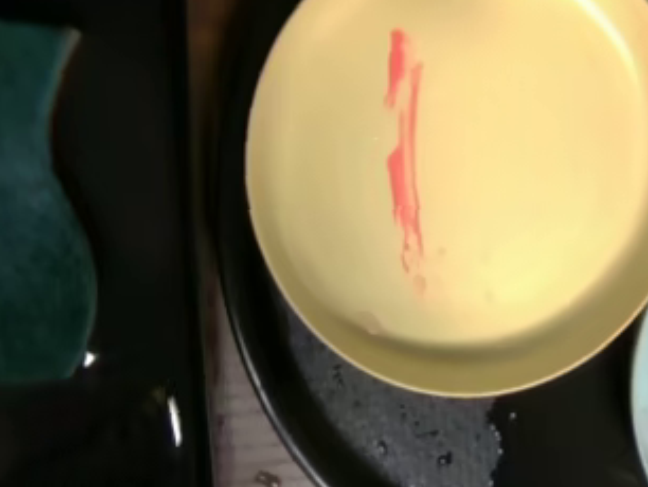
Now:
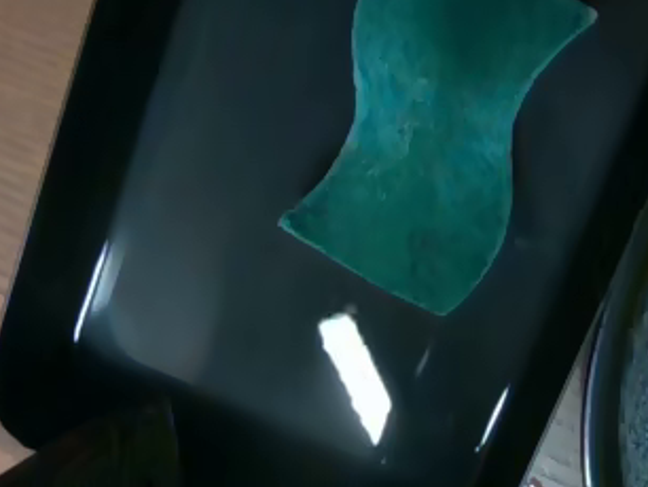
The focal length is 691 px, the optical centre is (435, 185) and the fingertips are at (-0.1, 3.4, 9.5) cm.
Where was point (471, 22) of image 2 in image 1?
out of view
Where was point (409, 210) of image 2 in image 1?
out of view
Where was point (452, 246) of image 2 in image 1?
[39, 309]
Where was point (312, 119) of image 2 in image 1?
out of view
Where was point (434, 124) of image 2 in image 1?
out of view
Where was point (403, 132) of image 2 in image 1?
out of view
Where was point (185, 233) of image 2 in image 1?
out of view
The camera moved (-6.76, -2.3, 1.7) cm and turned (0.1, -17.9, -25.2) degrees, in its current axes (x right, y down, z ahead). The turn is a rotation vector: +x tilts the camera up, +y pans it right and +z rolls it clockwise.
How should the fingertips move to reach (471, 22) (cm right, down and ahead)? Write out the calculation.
In image 1: out of view, so can't triangulate
Depth by eye ≈ 22.4 cm
Right of the camera = (x - centre x) × depth / focal length = (471 - 435) × 22.4 / 691 = 1.2 cm
Down from the camera = (y - centre y) × depth / focal length = (22 - 185) × 22.4 / 691 = -5.3 cm
Offset = (right, down, depth) - fingertips = (1.2, -5.3, 22.4) - (-0.1, 3.4, 9.5) = (1.3, -8.7, 12.9) cm
Between the fingers? no
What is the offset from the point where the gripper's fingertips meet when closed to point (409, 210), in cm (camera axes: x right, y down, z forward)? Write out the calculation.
In image 1: out of view, so can't triangulate
Depth by eye ≈ 23.4 cm
Right of the camera = (x - centre x) × depth / focal length = (409 - 435) × 23.4 / 691 = -0.9 cm
Down from the camera = (y - centre y) × depth / focal length = (210 - 185) × 23.4 / 691 = 0.8 cm
Offset = (right, down, depth) - fingertips = (-0.9, 0.8, 23.4) - (-0.1, 3.4, 9.5) = (-0.8, -2.6, 13.9) cm
Between the fingers? no
